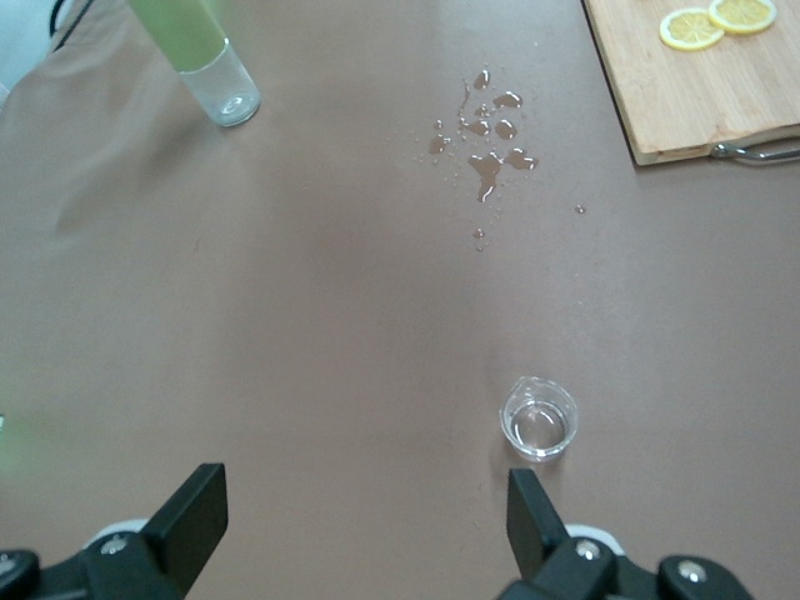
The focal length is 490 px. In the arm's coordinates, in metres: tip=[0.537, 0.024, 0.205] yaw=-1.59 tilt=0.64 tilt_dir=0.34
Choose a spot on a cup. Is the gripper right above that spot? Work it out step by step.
Cup: at (538, 413)
Going straight down, the gripper lands at: (461, 514)
Error right in the image: about 0.062 m
Error up in the image: about 0.068 m
Image right, in the arm's axes = (cos(yaw), sin(yaw)) = (cos(-1.59), sin(-1.59)) = (-0.019, -1.000)
Image up, in the arm's axes = (-sin(yaw), cos(yaw)) = (1.000, -0.019)
Move = error right * image right + error up * image up = 0.062 * (-0.019, -1.000) + 0.068 * (1.000, -0.019) = (0.067, -0.063) m
New position = tip + move = (0.537, 0.024) + (0.067, -0.063) = (0.604, -0.039) m
Distance to move = sqrt(0.067^2 + (-0.063)^2) = 0.092 m
Lined up (within 0.02 m)? 0.092 >= 0.02, so no
